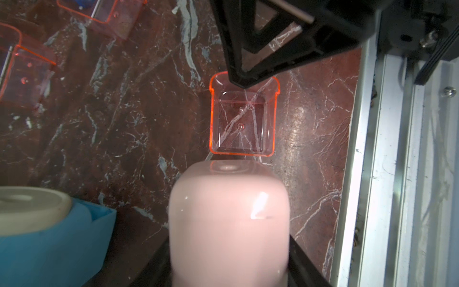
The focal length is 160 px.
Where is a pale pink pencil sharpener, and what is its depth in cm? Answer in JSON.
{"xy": [230, 207], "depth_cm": 6.3}
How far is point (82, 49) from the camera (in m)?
0.151
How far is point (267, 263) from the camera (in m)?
0.065
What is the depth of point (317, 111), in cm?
15.0
